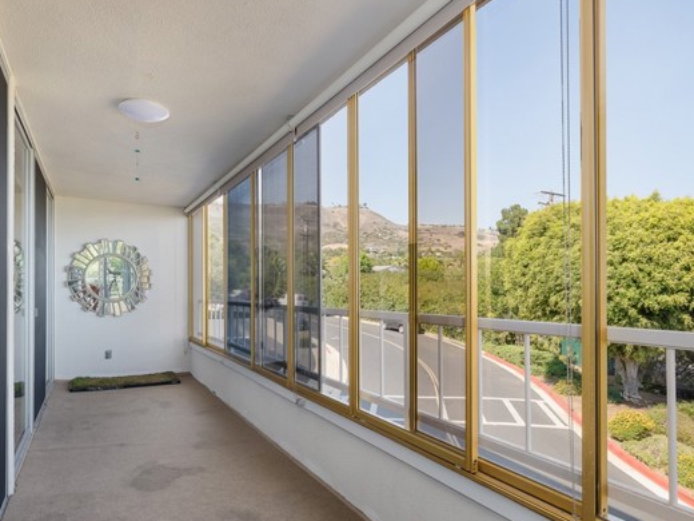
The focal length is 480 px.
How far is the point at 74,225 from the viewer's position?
657 cm

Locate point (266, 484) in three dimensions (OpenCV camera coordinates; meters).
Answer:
(-0.53, 1.47, 3.06)

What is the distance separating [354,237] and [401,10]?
1.21 m

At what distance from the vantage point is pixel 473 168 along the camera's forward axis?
6.64 feet

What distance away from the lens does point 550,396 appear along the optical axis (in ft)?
7.71

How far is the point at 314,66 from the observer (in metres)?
2.86

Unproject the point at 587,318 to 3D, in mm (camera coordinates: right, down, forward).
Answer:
(767, 187, 1543)

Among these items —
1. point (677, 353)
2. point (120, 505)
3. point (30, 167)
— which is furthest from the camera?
point (30, 167)

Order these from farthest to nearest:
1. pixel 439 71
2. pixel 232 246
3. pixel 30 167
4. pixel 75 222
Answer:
pixel 75 222
pixel 232 246
pixel 30 167
pixel 439 71

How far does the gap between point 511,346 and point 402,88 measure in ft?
4.72

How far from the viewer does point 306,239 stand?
3519mm

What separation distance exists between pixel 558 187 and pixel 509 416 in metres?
1.17

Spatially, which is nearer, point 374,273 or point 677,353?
point 677,353

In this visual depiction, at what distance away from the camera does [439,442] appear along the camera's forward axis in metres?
2.13

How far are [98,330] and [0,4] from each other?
5.28 meters

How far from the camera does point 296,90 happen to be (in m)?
3.19

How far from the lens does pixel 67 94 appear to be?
3.20 m

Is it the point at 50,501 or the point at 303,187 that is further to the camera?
the point at 303,187

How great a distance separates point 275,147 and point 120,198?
11.9ft

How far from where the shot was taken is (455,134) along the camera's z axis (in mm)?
2111

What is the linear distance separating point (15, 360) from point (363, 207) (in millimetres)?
2588

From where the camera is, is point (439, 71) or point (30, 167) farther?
point (30, 167)

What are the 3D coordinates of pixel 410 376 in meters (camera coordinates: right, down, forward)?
(0.32, 0.58, 2.38)
